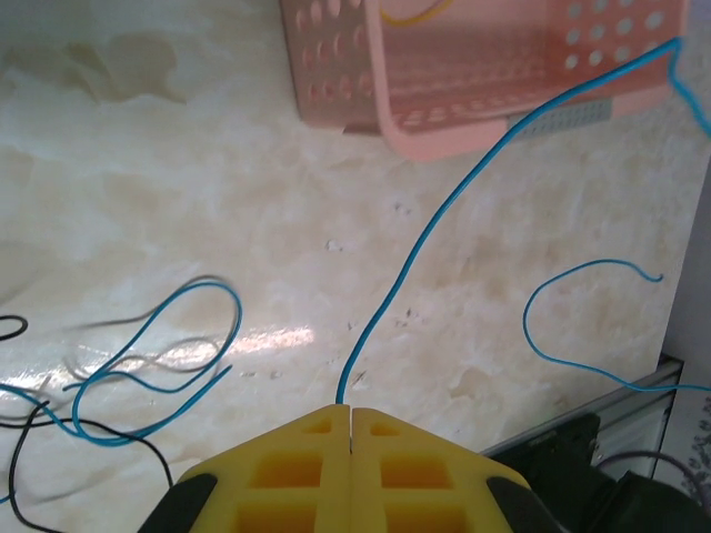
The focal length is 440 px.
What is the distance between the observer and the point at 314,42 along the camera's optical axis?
0.18 metres

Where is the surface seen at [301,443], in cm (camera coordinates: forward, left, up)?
(7.5, 0.8, -3.0)

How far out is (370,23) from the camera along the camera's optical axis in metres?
0.14

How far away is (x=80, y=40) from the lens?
0.548ft

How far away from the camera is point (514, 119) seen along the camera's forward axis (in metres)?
0.18

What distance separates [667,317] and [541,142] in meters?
0.35

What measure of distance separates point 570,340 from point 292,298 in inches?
11.95

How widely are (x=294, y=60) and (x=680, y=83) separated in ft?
1.34

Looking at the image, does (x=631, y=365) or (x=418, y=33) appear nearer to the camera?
(x=418, y=33)

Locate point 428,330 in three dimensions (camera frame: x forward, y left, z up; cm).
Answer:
(30.9, -5.7, -4.2)

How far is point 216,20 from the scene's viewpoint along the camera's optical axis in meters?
0.19

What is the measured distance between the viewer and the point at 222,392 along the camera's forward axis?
9.28 inches

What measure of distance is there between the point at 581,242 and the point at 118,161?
36.7cm

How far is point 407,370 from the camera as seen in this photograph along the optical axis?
0.31m

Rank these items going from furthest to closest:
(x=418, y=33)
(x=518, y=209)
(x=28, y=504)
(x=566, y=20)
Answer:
(x=518, y=209) → (x=566, y=20) → (x=418, y=33) → (x=28, y=504)

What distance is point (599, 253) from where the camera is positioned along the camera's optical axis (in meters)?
0.41

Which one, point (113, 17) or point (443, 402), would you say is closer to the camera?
point (113, 17)

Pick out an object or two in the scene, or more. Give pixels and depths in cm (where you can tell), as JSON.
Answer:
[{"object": "pink basket", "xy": [489, 67], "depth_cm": 27.6}, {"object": "blue cable", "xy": [443, 207]}]
